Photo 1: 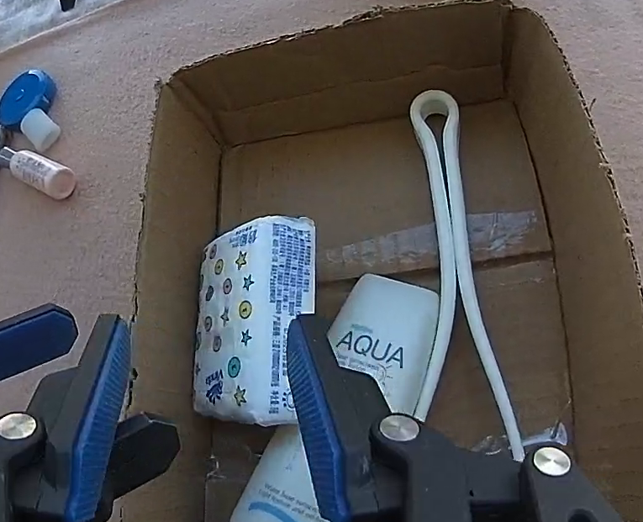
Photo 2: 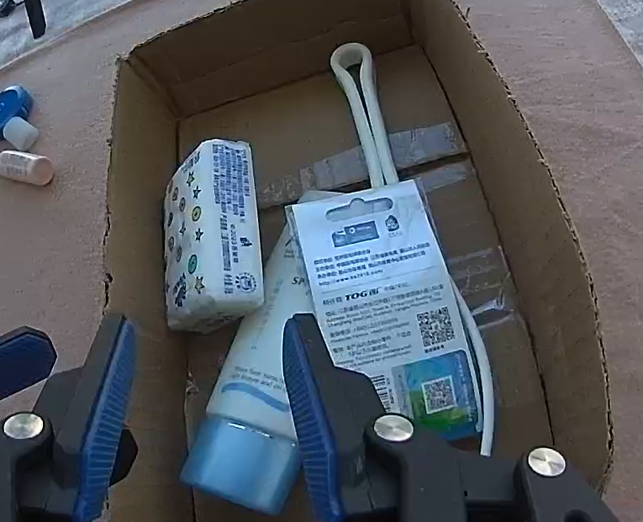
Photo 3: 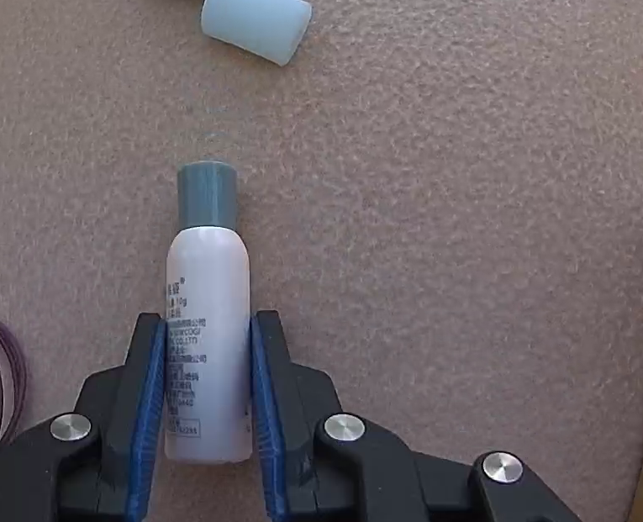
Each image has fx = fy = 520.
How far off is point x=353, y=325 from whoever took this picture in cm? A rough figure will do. 13 cm
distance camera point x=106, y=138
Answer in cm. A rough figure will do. 14 cm
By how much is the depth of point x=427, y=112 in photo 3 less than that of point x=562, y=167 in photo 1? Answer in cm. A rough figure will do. 5 cm
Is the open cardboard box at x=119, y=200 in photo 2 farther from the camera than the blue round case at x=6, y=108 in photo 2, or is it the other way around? The blue round case
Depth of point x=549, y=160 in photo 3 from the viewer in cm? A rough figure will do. 14 cm
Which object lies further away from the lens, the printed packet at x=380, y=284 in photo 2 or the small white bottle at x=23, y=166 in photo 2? The small white bottle
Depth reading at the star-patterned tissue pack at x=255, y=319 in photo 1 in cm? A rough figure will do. 18 cm
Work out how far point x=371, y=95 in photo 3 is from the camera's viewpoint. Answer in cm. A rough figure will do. 14 cm
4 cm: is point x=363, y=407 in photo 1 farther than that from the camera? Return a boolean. True
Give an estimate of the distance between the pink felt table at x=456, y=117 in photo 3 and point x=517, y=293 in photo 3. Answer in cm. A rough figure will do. 5 cm
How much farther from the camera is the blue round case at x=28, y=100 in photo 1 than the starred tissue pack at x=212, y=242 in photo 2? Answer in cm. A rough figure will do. 11 cm
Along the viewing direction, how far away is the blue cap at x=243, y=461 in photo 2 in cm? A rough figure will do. 18 cm
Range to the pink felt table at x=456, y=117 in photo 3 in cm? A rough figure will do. 14 cm
